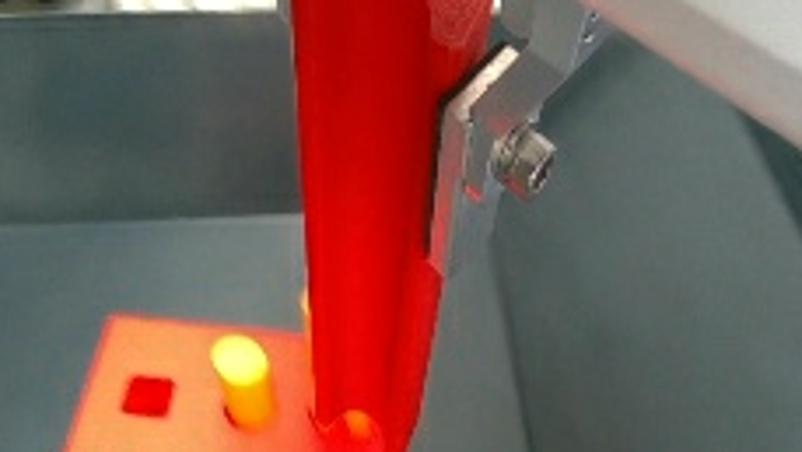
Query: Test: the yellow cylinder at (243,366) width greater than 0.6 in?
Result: yep
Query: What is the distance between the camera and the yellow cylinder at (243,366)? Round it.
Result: About 14 in.
